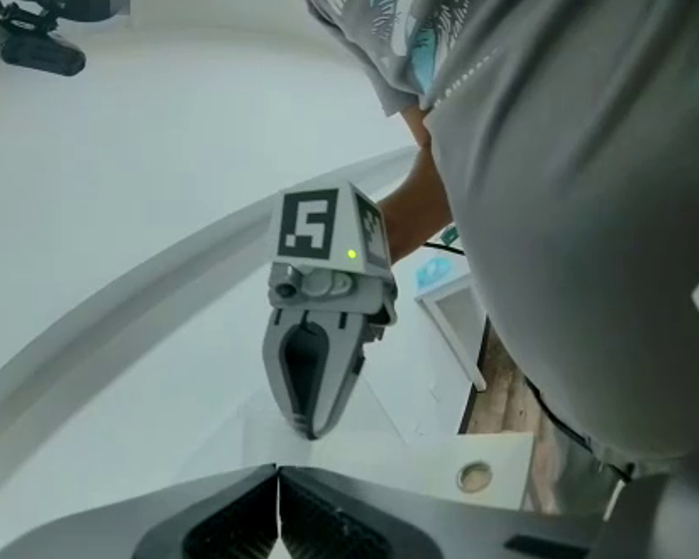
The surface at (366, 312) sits 8 inches from the camera.
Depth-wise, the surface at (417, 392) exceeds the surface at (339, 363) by 35 inches.
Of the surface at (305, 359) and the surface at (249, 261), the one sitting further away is the surface at (249, 261).
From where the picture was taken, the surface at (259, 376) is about 27 inches away.
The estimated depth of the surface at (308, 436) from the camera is 7 inches.
